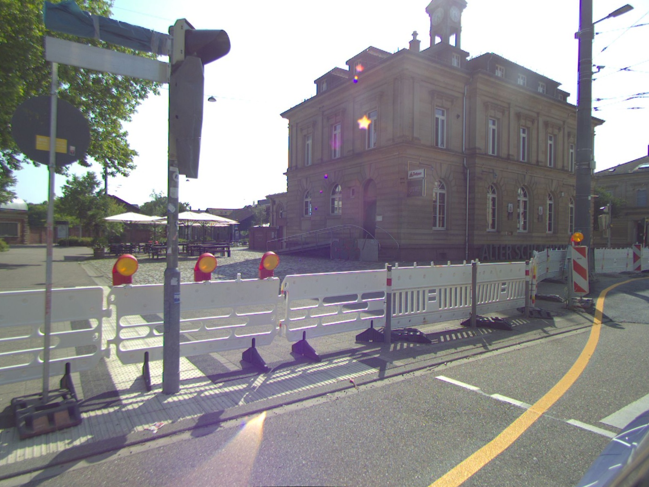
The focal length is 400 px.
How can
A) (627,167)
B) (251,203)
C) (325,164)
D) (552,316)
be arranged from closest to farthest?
1. (552,316)
2. (325,164)
3. (251,203)
4. (627,167)

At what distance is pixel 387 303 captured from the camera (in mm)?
9071

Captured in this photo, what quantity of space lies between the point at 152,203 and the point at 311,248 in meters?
53.7

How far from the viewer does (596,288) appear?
11.4m

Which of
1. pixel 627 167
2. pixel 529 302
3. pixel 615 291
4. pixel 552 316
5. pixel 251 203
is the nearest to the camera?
pixel 552 316

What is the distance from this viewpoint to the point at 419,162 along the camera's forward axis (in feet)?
69.9

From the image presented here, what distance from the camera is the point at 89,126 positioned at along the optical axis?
11.9 feet

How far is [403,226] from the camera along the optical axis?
68.3 feet

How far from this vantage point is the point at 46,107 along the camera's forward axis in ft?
11.1

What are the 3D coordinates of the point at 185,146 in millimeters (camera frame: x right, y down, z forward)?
(-1245, -839, 3540)

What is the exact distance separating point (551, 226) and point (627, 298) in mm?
20183

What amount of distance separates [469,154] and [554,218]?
9955 mm

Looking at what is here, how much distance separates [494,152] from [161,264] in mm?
19689

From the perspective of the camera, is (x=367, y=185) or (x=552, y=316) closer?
(x=552, y=316)

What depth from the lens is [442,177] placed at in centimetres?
2282

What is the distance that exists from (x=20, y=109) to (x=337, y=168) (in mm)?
22489

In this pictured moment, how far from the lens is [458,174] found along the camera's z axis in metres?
23.1

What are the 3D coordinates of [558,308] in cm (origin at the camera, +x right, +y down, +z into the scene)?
(505, 136, 904)

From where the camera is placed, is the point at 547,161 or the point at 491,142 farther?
the point at 547,161

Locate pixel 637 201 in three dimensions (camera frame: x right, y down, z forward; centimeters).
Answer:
(3980, -514, 5364)

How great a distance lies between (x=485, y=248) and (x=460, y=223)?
1.87 meters

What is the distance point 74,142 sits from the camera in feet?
11.6

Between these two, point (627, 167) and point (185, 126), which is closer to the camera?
point (185, 126)
